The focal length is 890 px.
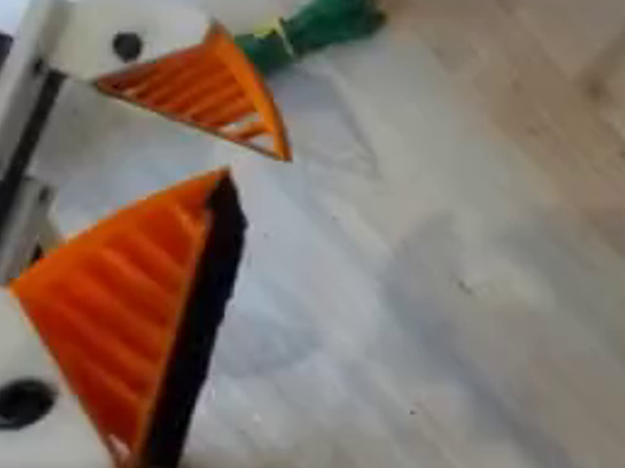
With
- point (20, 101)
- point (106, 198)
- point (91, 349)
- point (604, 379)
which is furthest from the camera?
point (106, 198)

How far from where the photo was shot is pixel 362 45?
50.8 cm

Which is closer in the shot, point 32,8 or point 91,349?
point 91,349

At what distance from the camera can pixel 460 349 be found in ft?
1.626

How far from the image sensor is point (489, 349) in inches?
19.39

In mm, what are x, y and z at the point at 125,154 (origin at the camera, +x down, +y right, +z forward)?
(-47, -107, 536)

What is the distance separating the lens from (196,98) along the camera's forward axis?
343 millimetres

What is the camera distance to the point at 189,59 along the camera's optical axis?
13.48 inches

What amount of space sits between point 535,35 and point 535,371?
0.189 metres

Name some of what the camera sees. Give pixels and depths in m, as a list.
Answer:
- vegetable (321, 15): 0.495 m

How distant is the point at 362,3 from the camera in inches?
19.58

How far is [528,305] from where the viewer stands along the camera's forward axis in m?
0.488

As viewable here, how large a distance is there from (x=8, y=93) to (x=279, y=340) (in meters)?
0.236

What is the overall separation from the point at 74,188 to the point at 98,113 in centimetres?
4.7

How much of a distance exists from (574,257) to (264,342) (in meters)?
0.181

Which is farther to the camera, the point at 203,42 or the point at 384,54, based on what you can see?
the point at 384,54

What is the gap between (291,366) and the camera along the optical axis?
0.515m

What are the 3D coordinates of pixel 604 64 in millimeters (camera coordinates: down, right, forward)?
(-95, 163, 480)
